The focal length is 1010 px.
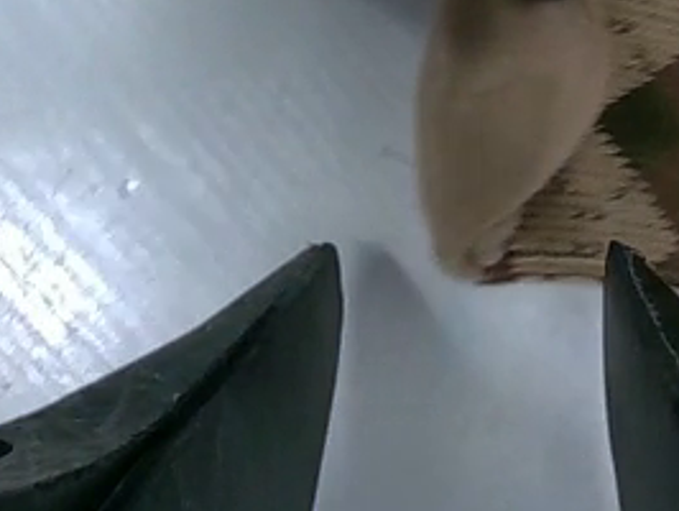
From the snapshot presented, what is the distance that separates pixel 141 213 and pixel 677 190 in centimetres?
9.0

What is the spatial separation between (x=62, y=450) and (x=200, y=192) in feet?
0.305

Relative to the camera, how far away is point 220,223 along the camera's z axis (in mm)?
171

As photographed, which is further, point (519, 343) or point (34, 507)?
point (519, 343)

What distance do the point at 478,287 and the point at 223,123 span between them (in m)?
0.051

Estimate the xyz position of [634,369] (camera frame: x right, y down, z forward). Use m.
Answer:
(0.032, 0.012, 0.107)

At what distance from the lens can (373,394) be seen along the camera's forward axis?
0.171 m

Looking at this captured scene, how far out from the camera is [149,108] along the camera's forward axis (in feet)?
0.562

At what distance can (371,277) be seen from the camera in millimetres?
171

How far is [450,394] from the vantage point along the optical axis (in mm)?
171

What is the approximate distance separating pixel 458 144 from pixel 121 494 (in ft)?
0.333

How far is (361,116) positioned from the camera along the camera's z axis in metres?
0.171

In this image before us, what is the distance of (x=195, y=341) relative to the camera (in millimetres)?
111

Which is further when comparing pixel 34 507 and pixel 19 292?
pixel 19 292

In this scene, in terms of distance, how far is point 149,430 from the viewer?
86mm

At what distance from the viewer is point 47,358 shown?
17.1 centimetres

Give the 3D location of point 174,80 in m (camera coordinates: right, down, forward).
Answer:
(-0.027, -0.029, 0.171)

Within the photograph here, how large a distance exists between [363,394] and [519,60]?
0.061 m

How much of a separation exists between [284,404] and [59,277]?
67 millimetres

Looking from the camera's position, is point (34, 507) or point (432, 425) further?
point (432, 425)

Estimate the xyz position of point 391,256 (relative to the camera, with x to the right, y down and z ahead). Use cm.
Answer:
(0.9, 0.0, 17.1)
